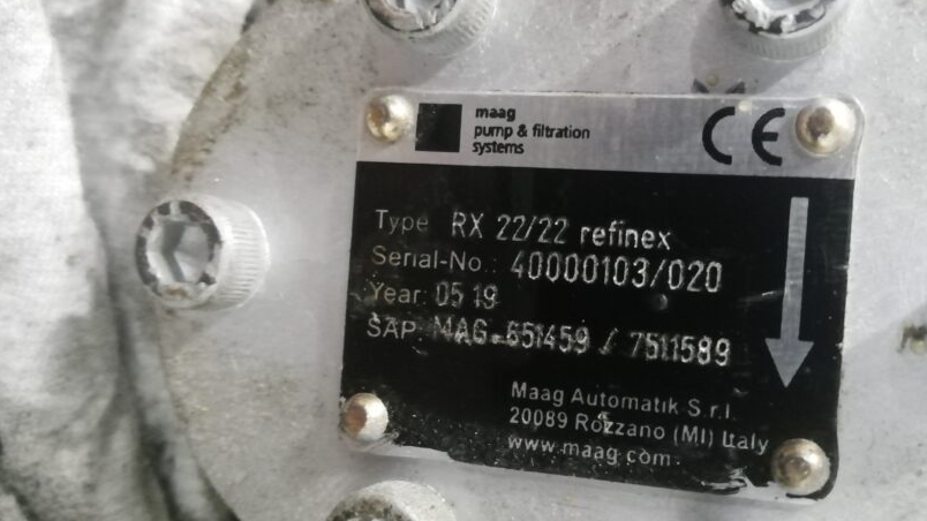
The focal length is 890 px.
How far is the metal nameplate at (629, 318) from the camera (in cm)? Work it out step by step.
Endpoints: (345, 298), (847, 298)
True size ≈ 7.9 cm
Apparent size = 847 - 345 = 502 px
Distance = focal length × true size / apparent size = 890 × 7.9 / 502 = 14.0 cm
